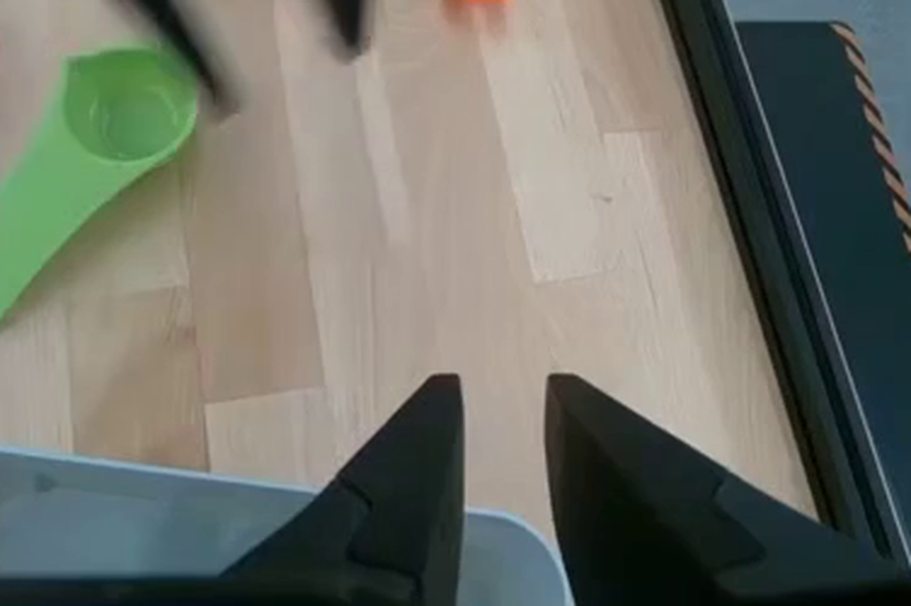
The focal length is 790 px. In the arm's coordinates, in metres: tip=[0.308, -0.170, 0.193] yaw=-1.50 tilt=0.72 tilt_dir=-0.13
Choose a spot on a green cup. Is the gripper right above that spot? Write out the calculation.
Green cup: at (115, 129)
Going straight down, the gripper lands at: (366, 507)
Error right in the image ≈ -0.106 m
Error up in the image ≈ 0.143 m
Image right, in the arm's axes = (cos(yaw), sin(yaw)) = (cos(-1.50), sin(-1.50)) = (0.071, -0.997)
Image up, in the arm's axes = (-sin(yaw), cos(yaw)) = (0.997, 0.071)
Move = error right * image right + error up * image up = -0.106 * (0.071, -0.997) + 0.143 * (0.997, 0.071) = (0.135, 0.116) m
Target = tip + move = (0.308, -0.170) + (0.135, 0.116) = (0.443, -0.054) m
Length of the move = sqrt(0.135^2 + 0.116^2) = 0.178 m
Lined up (within 0.02 m)? 0.178 >= 0.02, so no
